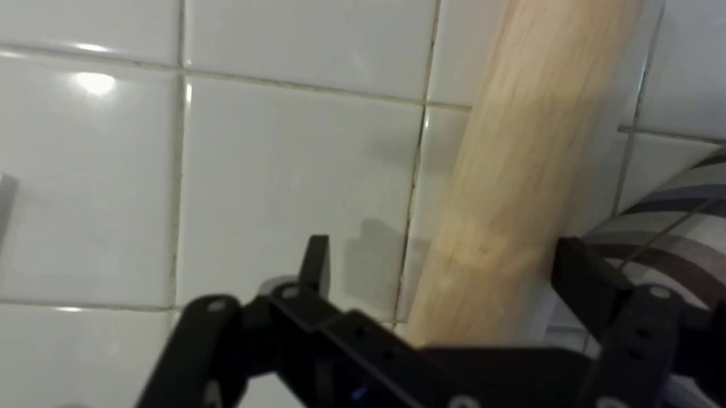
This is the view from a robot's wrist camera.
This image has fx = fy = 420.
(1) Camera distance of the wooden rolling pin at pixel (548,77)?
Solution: 14.0 cm.
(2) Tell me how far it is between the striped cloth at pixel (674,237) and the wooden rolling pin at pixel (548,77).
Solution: 10.6 cm.
